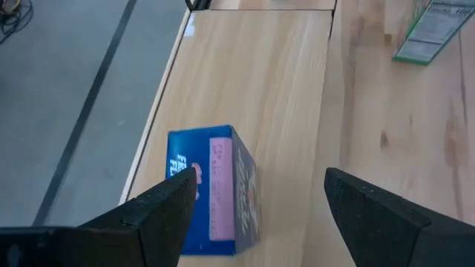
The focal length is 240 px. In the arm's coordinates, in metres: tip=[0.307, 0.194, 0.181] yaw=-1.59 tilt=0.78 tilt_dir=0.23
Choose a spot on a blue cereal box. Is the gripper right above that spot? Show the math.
Blue cereal box: at (211, 188)
Where the gripper would land: (284, 209)
Error right in the image ≈ -0.029 m
Error up in the image ≈ -0.002 m
Image right, in the arm's axes = (cos(yaw), sin(yaw)) = (cos(-1.59), sin(-1.59)) = (-0.019, -1.000)
Image up, in the arm's axes = (-sin(yaw), cos(yaw)) = (1.000, -0.019)
Move = error right × image right + error up × image up = -0.029 × (-0.019, -1.000) + (-0.002) × (1.000, -0.019) = (-0.001, 0.029) m
Goal = tip + move = (0.307, 0.194) + (-0.001, 0.029) = (0.306, 0.223) m
Length of the move = √((-0.001)² + 0.029²) = 0.029 m
Lined up (within 0.02 m)? 0.029 ≥ 0.02, so no
